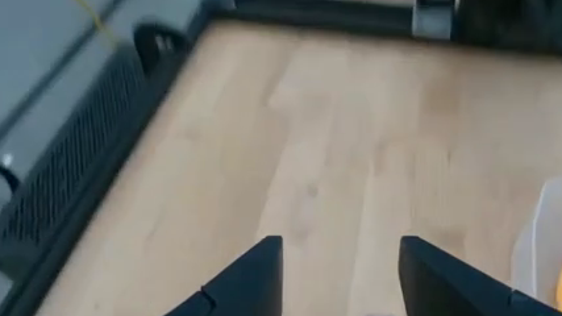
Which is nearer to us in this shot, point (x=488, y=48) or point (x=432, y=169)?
point (x=432, y=169)

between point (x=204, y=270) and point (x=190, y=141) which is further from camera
point (x=190, y=141)

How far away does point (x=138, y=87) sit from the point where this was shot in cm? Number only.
53.0

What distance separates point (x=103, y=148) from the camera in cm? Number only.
46.1

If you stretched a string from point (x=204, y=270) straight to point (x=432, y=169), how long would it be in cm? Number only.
24.8

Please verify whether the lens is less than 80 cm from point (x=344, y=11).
yes

